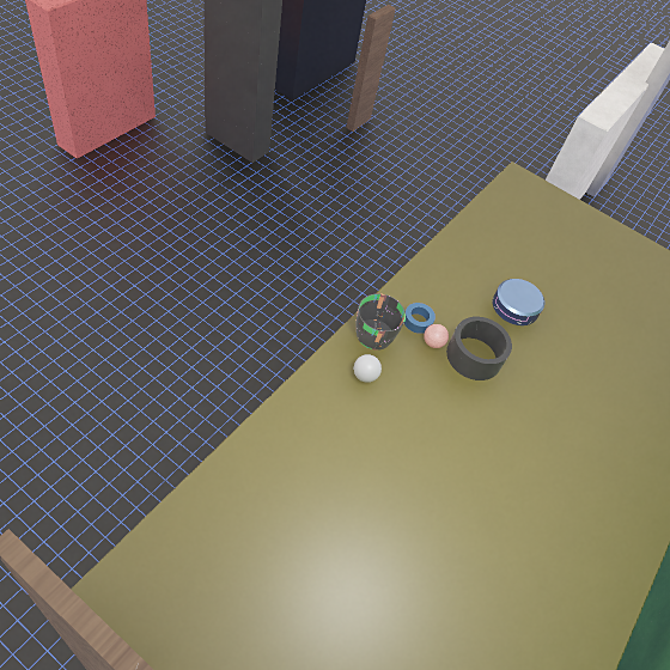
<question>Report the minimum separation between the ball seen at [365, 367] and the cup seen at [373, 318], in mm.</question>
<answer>About 28 millimeters.</answer>
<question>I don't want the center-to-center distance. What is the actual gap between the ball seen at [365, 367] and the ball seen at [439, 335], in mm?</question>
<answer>About 99 millimeters.</answer>
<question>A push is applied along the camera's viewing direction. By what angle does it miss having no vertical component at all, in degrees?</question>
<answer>About 52 deg.</answer>
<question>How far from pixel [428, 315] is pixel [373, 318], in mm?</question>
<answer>About 94 millimeters.</answer>
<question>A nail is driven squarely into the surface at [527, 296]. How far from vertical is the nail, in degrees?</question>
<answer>About 0 deg.</answer>
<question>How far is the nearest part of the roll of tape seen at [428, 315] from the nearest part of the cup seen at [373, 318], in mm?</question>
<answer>About 25 millimeters.</answer>
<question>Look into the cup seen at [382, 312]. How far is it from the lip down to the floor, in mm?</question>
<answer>About 57 millimeters.</answer>
